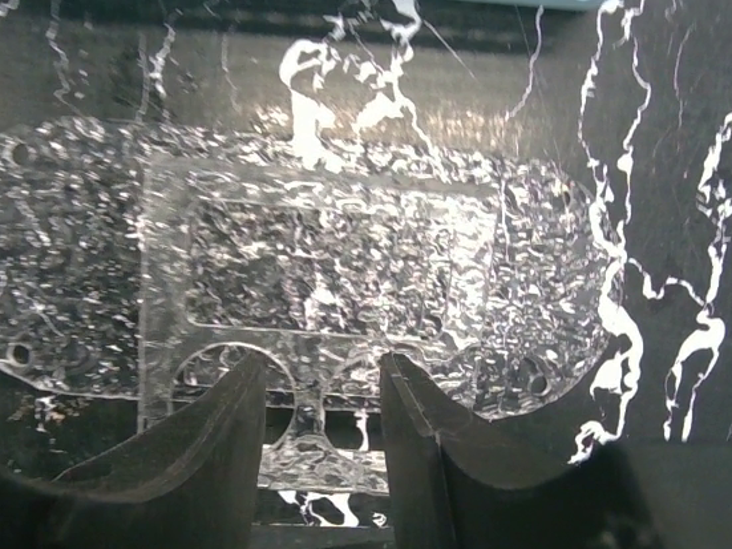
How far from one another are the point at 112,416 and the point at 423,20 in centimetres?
21.7

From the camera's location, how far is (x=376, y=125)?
0.813 feet

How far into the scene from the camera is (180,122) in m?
0.24

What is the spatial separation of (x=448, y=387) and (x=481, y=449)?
0.594 ft

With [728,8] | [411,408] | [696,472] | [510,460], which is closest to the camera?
[696,472]

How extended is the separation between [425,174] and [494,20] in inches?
2.77

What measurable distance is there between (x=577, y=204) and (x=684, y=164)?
0.173 feet

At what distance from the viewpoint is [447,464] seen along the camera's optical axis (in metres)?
0.08

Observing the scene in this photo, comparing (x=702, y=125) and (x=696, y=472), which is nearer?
(x=696, y=472)

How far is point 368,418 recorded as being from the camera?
181mm

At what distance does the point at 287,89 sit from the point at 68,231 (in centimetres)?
11.0

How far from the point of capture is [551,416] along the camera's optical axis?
273mm

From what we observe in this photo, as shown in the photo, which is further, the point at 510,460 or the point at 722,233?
the point at 722,233

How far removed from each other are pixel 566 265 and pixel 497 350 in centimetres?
4.9

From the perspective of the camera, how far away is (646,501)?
36mm

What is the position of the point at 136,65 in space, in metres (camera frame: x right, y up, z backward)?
(-0.094, 0.085, -0.232)

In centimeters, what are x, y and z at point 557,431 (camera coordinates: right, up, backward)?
(9.0, -7.4, -27.4)

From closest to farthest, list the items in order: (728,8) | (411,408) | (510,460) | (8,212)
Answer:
(510,460), (411,408), (8,212), (728,8)

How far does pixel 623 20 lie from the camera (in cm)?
25.7

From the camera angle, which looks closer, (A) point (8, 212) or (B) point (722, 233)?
(A) point (8, 212)

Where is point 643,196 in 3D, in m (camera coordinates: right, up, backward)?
(0.124, 0.035, -0.267)

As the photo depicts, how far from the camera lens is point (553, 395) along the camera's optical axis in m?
0.27

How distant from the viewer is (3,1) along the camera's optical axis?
22.3 centimetres
